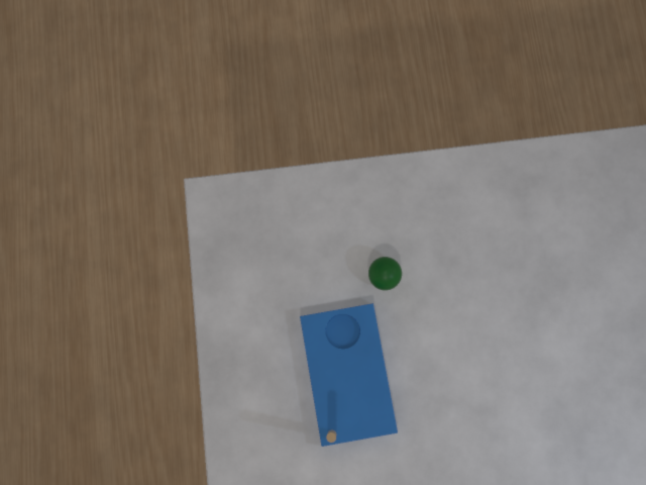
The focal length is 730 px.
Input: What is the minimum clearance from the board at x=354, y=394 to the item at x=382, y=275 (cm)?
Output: 1.8 cm
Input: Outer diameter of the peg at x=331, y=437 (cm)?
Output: 1.0 cm
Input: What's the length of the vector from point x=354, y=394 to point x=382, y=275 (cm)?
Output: 13.9 cm
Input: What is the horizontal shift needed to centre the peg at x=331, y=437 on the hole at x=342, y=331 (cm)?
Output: 11.7 cm
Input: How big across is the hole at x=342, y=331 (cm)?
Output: 4.1 cm
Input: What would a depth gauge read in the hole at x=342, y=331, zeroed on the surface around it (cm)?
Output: 0.7 cm
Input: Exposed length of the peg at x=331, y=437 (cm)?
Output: 6.5 cm
